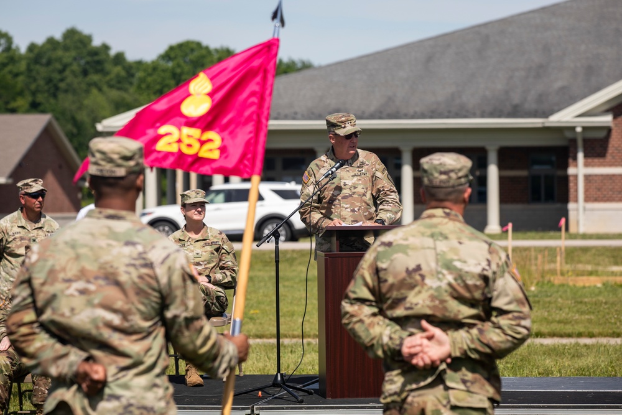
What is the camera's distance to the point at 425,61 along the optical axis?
210 ft

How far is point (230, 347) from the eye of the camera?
752 cm

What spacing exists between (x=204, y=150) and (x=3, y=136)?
230ft

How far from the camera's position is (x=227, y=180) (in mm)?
63219

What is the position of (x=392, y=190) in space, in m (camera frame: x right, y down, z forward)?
(0.72, -0.15, 14.71)

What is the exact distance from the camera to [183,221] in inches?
1829

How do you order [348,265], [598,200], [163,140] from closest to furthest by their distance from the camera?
[163,140] → [348,265] → [598,200]

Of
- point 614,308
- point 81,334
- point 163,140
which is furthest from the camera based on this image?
point 614,308

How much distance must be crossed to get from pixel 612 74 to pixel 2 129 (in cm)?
3369

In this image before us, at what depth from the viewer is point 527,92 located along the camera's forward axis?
189 feet

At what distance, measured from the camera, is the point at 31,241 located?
50.0 feet

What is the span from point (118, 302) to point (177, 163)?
2935 millimetres

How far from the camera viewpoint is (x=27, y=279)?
706 cm

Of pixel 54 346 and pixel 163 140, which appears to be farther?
pixel 163 140

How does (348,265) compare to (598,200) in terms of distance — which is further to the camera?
(598,200)

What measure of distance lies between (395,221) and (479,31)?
5300 centimetres

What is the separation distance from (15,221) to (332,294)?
4072 mm

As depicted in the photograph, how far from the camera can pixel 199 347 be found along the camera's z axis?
7.13m

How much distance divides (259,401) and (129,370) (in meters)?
6.24

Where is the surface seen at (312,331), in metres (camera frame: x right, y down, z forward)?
(0.02, 1.77, 23.78)

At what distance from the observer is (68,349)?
691cm

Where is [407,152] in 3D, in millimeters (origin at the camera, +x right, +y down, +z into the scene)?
(3273, -1852, 56156)
